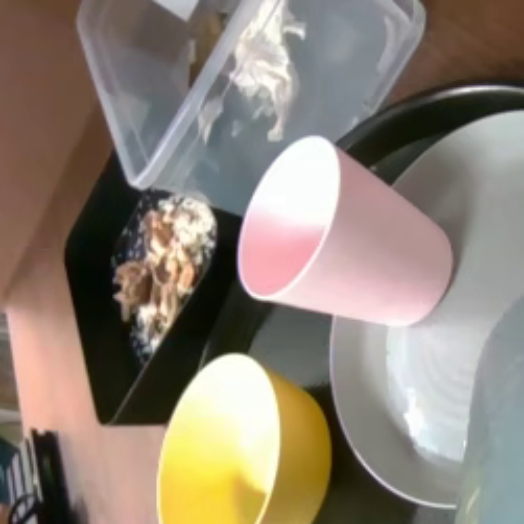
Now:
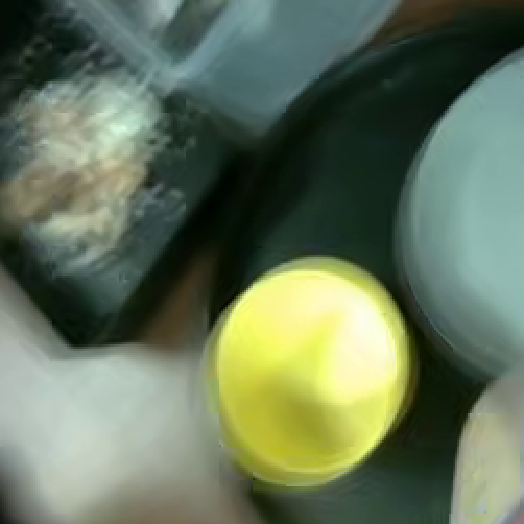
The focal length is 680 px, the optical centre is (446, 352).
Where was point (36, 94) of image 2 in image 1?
[149, 211]
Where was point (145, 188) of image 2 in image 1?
[193, 284]
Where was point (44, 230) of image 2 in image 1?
[135, 321]
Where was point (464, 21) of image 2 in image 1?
[406, 108]
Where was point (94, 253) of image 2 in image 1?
[157, 340]
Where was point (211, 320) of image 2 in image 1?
hidden
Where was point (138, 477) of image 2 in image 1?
out of view
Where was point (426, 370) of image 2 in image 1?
[343, 464]
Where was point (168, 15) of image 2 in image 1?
[199, 136]
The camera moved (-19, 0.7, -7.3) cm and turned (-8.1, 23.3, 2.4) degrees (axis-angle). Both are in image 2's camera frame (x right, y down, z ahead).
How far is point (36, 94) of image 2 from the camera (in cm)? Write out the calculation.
Same point in image 1: (149, 211)
Lens distortion: too large to triangulate
Depth by eye ≈ 52.2 cm
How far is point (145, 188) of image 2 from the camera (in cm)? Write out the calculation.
Same point in image 1: (193, 284)
Lens distortion: small
Corrected for the turn = (193, 284) rotated by (8.1, -23.3, -2.4) degrees = (-226, 169)
Disparity in x = -226 − 145 = -371 px
Pixels from centre = -226 − 446 = -672 px
Depth = (focal length × move right − pixels from centre × move ahead) ÷ disparity = (680 × (-19) − (-672) × (-7.3)) ÷ (-371) = (-12920 − 4905.6) ÷ (-371) = -17825.6 ÷ (-371) = 48.0 cm
